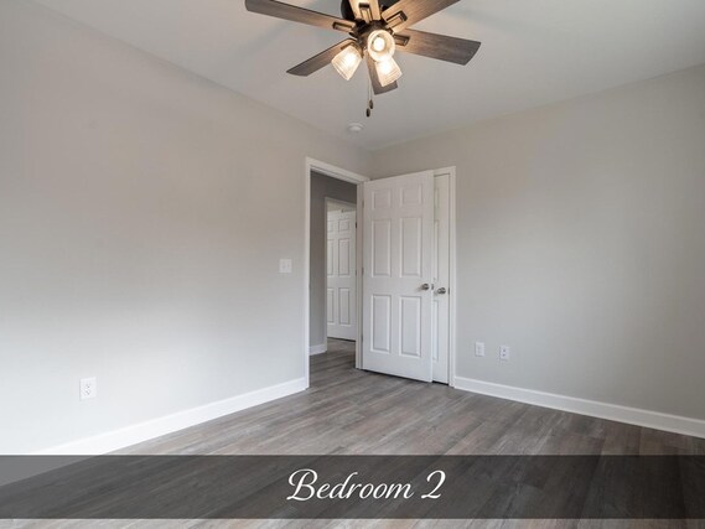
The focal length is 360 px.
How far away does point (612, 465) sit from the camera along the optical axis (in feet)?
6.52

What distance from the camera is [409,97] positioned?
2909 mm

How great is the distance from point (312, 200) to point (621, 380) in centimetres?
378

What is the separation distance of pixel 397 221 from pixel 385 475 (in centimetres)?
246

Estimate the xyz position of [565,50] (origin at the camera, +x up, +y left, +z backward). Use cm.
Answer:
(136, -135, -224)

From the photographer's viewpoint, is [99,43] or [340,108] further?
[340,108]

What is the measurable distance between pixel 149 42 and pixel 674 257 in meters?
3.74

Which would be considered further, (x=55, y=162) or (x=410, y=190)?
(x=410, y=190)

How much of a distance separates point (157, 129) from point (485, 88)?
2.37m

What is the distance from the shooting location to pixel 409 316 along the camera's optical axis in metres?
3.69

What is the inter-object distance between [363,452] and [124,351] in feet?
5.24

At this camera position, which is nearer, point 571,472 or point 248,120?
point 571,472

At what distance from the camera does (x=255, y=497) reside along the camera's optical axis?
1.76 metres

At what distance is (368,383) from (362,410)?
2.36 feet

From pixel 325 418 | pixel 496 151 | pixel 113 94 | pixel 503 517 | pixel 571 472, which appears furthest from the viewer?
pixel 496 151

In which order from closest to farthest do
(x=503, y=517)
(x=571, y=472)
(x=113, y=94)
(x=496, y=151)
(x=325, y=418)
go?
(x=503, y=517) < (x=571, y=472) < (x=113, y=94) < (x=325, y=418) < (x=496, y=151)

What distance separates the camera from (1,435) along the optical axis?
190 cm

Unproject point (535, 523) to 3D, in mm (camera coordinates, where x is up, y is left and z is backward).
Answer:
(-1121, -795, -1538)

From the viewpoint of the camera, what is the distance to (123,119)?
2326 mm

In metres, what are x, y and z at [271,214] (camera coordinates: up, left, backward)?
(0.43, 0.69, -3.17)

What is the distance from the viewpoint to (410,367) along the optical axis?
365 cm

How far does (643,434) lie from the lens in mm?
2379

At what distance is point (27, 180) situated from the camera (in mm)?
1982
